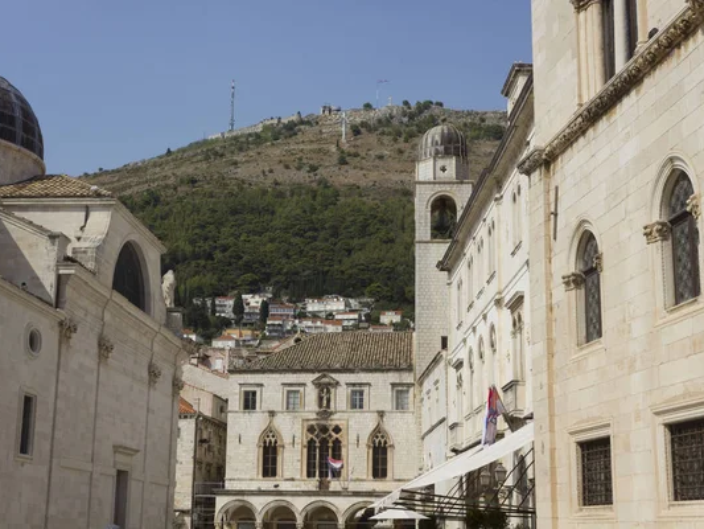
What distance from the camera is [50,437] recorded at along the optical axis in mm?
25969

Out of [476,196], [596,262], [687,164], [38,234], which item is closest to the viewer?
[687,164]

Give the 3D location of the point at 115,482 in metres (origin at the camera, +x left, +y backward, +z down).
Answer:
(7.41, -31.52, 6.81)

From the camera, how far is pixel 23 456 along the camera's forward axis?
79.2ft

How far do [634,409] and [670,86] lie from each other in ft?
13.0

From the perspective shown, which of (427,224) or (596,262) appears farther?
(427,224)

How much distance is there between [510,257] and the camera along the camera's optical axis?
26.7 meters

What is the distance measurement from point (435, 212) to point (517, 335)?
31.8 meters

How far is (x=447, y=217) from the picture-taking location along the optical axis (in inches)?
2278

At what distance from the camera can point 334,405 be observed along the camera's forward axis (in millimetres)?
59904

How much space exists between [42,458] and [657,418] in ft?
58.9

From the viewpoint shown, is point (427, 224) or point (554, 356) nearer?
point (554, 356)

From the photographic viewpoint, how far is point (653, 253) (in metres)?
12.2

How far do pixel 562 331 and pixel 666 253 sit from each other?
9.76 ft

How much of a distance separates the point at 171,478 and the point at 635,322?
2797 cm

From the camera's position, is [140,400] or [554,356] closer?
[554,356]

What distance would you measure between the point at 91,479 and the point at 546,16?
1935 cm

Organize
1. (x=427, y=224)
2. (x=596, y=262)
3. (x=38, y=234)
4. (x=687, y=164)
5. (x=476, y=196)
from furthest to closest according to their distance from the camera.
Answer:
(x=427, y=224), (x=476, y=196), (x=38, y=234), (x=596, y=262), (x=687, y=164)

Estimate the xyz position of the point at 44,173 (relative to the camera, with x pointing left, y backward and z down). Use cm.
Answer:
(1126, -3679, -331)

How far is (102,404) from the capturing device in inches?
1174

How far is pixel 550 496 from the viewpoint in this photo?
47.8 ft

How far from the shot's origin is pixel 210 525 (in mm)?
64232

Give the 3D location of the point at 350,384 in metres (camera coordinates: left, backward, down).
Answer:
(0.08, -60.12, 7.15)
